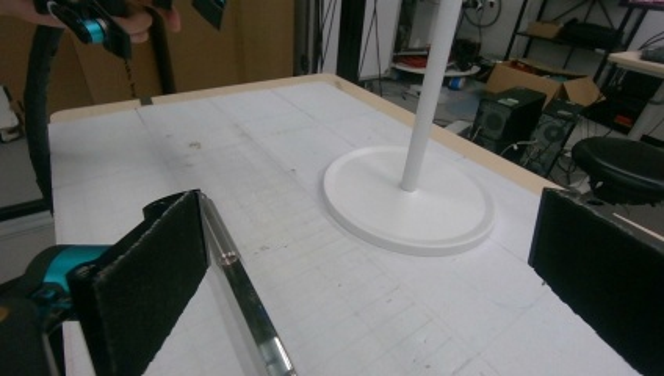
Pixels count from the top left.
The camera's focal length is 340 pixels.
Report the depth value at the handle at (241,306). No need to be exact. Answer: ~268 mm
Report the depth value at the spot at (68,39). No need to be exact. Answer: ~1103 mm
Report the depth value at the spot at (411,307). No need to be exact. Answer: ~284 mm
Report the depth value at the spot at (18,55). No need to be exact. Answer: ~1445 mm
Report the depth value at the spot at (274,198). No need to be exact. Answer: ~399 mm
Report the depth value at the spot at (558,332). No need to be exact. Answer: ~272 mm
